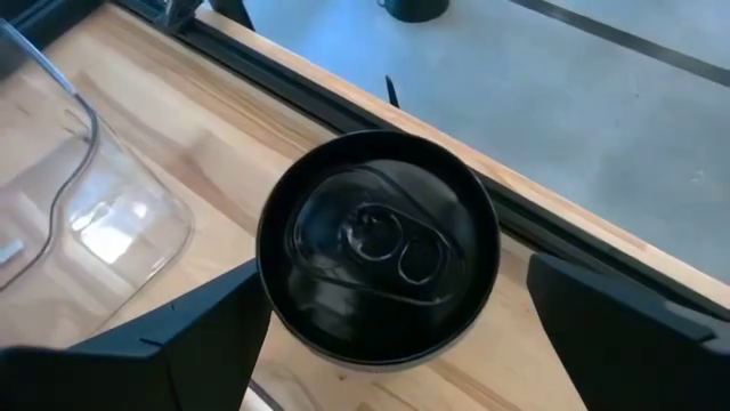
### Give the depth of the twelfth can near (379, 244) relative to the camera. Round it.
3 inches

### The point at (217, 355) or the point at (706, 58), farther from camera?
the point at (706, 58)

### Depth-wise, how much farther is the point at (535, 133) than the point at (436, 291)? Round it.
47 inches

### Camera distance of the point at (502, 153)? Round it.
49 inches

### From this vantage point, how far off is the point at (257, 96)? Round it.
12 inches

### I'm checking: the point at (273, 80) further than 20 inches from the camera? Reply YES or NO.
NO

